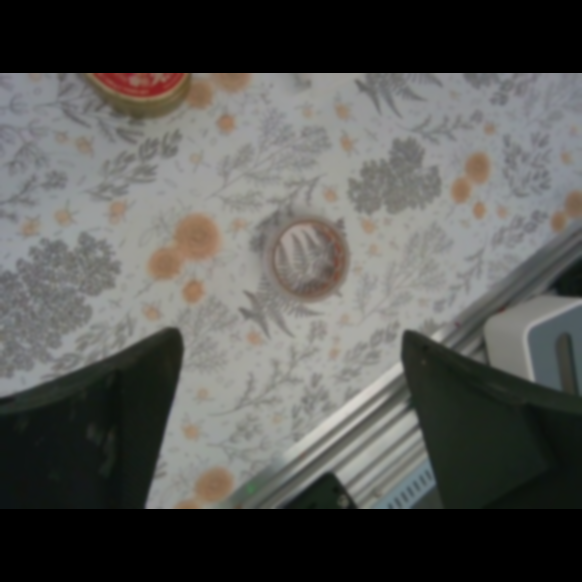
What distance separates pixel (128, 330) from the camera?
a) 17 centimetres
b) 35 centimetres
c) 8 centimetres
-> b
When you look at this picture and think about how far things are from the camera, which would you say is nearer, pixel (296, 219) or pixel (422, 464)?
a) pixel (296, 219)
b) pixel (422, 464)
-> a
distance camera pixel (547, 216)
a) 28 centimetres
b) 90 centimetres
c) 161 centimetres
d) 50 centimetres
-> d
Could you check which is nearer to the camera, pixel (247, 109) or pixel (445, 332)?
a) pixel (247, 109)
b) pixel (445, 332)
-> a
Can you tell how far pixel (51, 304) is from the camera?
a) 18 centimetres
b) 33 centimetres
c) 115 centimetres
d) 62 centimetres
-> b
